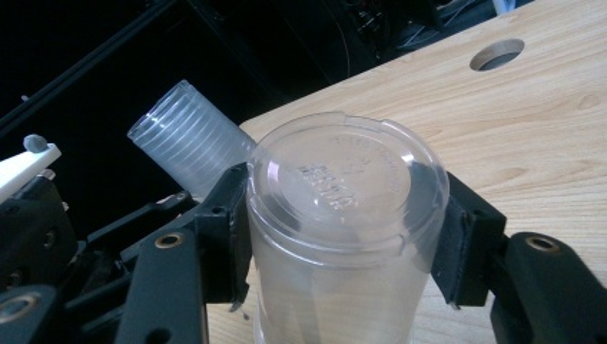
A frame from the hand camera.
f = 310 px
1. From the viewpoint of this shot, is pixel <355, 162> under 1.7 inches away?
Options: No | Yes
No
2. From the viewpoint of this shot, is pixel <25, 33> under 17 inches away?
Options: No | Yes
No
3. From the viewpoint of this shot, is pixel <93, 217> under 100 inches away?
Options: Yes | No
Yes
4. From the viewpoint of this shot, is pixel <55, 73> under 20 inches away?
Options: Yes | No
No
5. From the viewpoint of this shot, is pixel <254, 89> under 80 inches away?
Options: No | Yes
Yes
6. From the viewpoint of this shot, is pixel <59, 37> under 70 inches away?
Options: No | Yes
Yes
